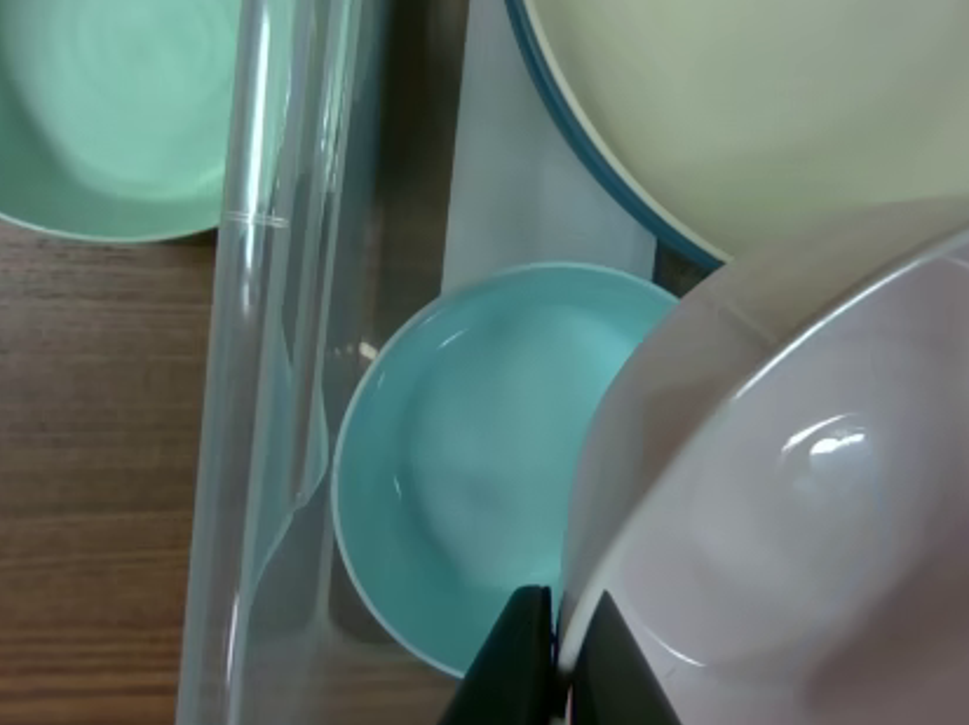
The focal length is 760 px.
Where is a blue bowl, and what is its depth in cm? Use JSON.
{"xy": [491, 374], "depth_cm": 24.9}
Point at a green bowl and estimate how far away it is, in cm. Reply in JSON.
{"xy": [29, 45], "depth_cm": 21.2}
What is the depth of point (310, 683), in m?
0.253
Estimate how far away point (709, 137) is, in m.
0.235
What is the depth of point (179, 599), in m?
0.240
